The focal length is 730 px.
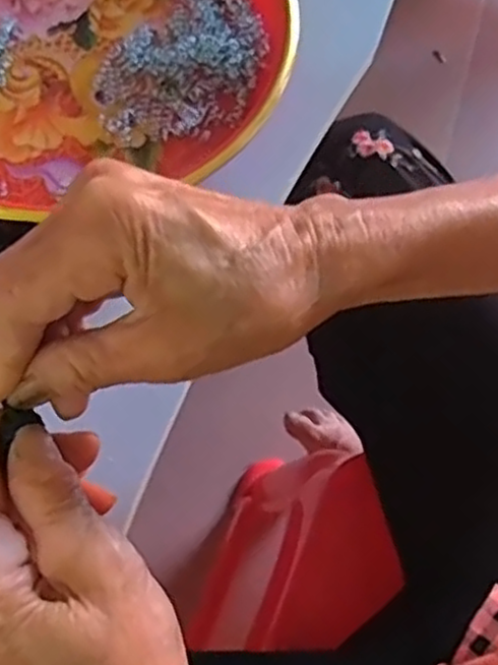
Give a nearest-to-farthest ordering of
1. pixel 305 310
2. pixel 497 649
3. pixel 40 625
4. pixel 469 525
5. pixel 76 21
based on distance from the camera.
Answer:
pixel 40 625, pixel 305 310, pixel 497 649, pixel 76 21, pixel 469 525

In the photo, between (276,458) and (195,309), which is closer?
(195,309)

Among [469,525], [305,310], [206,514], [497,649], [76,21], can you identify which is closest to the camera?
[305,310]

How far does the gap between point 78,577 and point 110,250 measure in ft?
0.315

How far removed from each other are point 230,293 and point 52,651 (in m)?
0.113

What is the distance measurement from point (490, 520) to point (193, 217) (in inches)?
12.81

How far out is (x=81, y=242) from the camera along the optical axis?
0.688 feet

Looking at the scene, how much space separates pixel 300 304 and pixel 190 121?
16.0cm

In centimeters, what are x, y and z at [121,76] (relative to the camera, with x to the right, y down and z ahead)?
(-6.4, -12.9, 36.2)

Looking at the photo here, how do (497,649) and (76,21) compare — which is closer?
(497,649)

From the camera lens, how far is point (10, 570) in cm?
21.1

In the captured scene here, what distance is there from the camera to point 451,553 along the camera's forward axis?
464 millimetres

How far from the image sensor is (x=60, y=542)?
0.710ft

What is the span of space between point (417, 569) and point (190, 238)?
13.13 inches

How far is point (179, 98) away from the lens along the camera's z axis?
1.174ft

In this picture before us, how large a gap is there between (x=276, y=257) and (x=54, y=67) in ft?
0.687

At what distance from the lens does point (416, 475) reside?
0.480 meters

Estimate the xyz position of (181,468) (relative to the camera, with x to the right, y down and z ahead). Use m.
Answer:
(-0.096, 0.190, 1.022)

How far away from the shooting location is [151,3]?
15.11 inches

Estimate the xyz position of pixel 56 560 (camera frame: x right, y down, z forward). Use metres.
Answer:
(-0.057, 0.068, 0.214)

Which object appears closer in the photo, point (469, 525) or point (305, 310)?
point (305, 310)

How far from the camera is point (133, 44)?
36.7cm

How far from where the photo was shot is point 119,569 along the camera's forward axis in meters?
0.214
